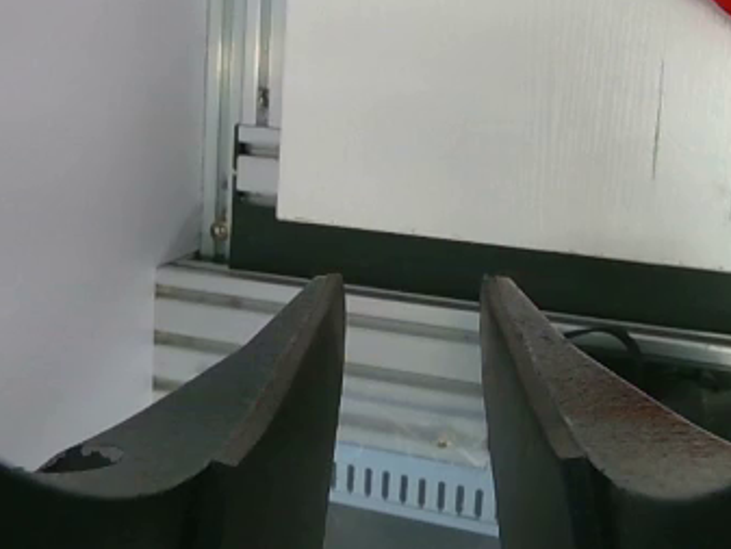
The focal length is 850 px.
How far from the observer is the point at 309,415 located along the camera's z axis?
3.91 inches

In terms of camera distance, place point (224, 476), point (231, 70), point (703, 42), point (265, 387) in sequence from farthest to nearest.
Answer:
point (231, 70), point (703, 42), point (265, 387), point (224, 476)

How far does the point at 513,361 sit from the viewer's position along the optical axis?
0.103m

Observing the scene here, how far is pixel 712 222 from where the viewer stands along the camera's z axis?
0.423 m

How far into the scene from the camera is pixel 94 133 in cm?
45.5

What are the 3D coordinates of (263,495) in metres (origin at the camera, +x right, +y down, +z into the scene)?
(-0.008, 0.018, 0.074)

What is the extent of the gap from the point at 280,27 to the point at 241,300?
164 millimetres

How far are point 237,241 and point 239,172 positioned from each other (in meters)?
0.043

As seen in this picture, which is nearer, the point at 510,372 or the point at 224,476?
the point at 224,476

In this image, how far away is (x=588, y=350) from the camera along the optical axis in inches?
17.92

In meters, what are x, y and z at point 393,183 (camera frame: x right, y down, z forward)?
(0.016, -0.051, 0.474)

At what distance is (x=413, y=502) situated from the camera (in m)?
0.512

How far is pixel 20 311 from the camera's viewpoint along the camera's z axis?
0.424 metres

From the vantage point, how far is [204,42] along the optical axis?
1.764 feet

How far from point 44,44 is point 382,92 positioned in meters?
0.174

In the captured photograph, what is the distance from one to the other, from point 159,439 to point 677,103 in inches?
15.43

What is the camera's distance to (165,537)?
0.048 m

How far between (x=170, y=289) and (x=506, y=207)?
21.6 centimetres

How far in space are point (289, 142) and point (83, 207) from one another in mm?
117

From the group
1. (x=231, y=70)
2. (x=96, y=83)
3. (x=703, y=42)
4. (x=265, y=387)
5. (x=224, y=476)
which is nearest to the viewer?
(x=224, y=476)

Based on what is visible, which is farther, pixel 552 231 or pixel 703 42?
pixel 552 231

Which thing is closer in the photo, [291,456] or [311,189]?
[291,456]

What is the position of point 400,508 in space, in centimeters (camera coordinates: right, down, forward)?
(2.1, 13.7, 51.6)
